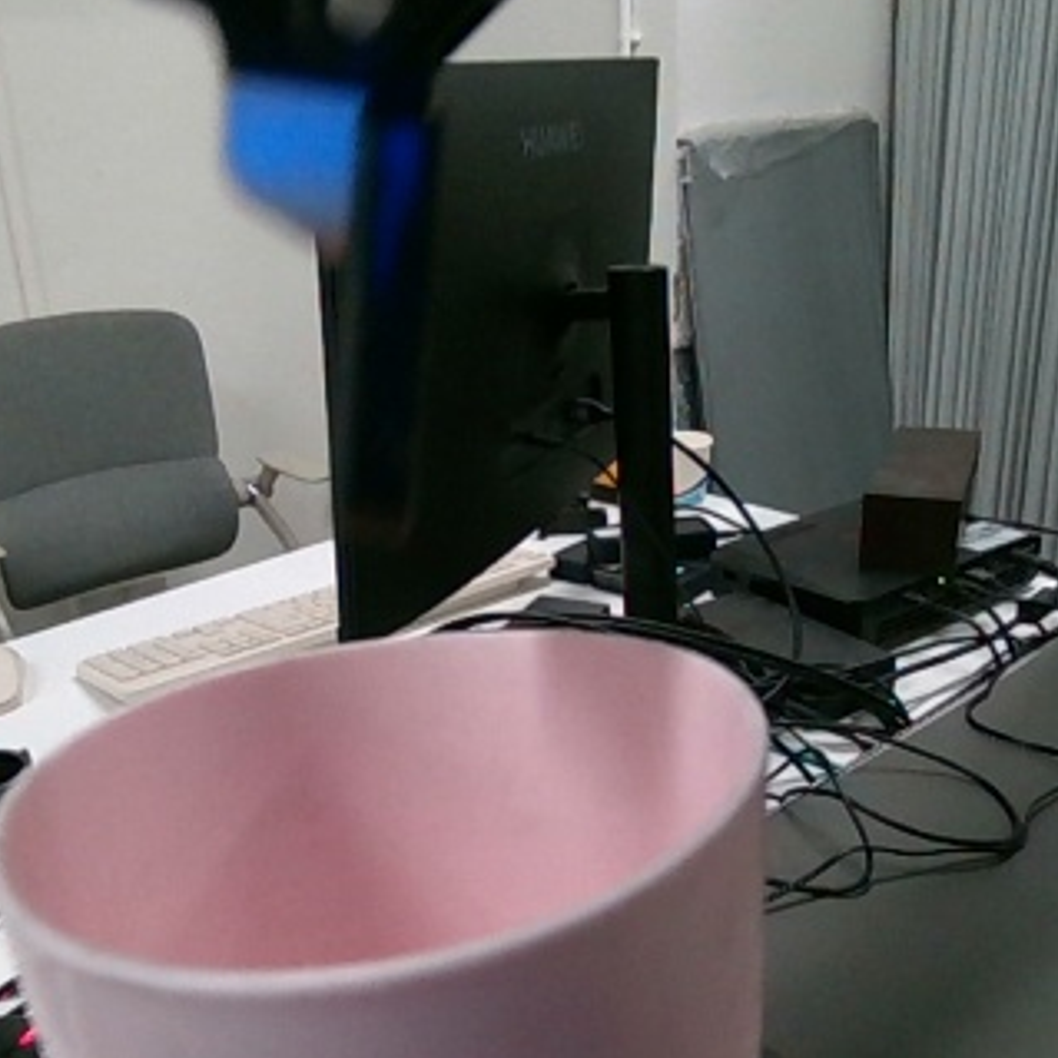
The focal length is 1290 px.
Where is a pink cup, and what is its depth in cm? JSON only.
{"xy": [386, 926], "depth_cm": 15.1}
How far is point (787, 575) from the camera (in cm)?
110.1
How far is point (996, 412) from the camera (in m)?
2.444
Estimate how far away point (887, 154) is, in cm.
245.6
